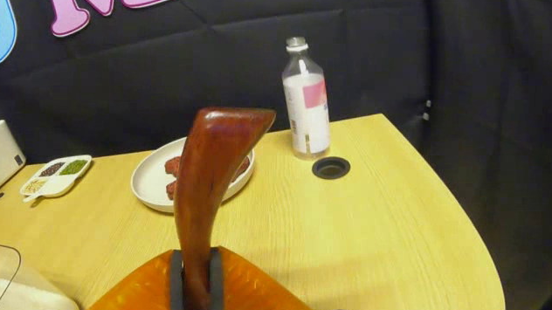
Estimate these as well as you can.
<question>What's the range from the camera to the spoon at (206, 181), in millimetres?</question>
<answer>92mm from the camera.</answer>
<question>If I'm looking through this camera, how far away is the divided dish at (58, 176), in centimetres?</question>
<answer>45.7cm or so.</answer>
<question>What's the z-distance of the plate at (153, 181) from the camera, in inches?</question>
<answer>Estimated at 16.7in.</answer>
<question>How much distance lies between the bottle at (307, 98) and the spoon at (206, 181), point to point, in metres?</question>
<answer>It's about 0.300m.</answer>
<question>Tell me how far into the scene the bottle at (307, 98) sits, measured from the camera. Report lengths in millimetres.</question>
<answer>I'd estimate 369mm.</answer>
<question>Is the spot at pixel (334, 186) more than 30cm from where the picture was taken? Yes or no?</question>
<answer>yes</answer>
